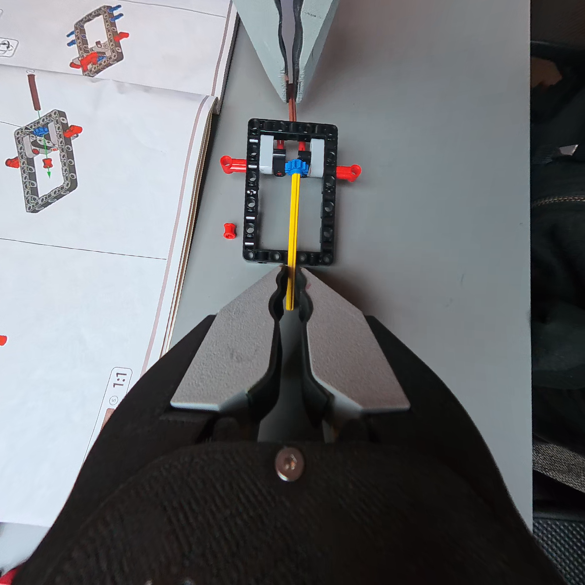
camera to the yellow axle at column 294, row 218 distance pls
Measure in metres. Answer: 0.149 meters.
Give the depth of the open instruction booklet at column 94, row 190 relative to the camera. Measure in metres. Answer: 0.157 meters.
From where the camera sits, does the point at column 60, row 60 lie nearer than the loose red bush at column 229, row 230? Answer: No.
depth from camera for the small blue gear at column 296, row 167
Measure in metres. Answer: 0.145 meters.
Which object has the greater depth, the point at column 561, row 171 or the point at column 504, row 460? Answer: The point at column 561, row 171.
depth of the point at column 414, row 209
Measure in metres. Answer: 0.176 meters.
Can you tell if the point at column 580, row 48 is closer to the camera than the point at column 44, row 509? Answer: No.
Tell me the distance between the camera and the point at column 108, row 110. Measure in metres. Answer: 0.167 meters.
